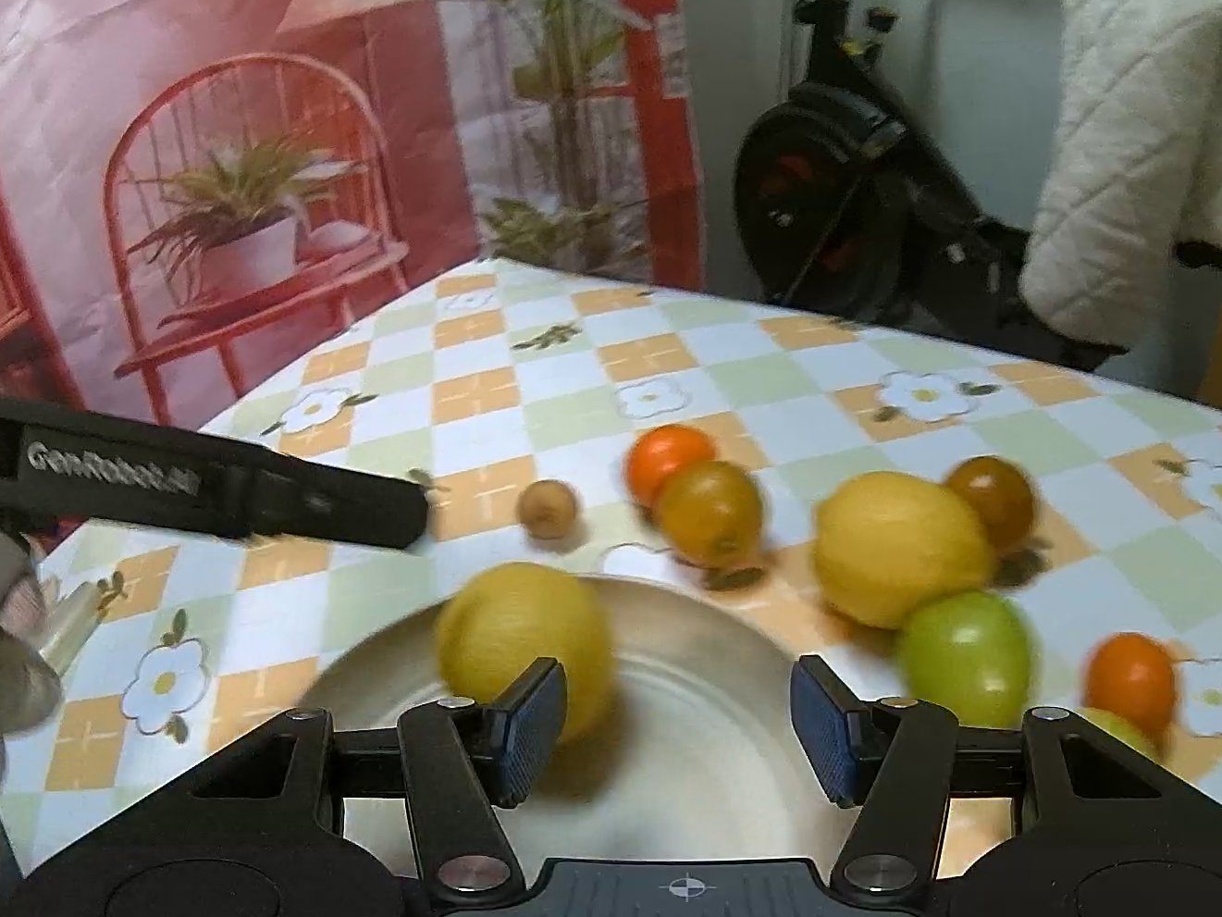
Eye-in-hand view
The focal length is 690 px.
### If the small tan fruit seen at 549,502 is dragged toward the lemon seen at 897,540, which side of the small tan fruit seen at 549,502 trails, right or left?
Left

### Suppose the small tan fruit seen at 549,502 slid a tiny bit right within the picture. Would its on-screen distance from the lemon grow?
No

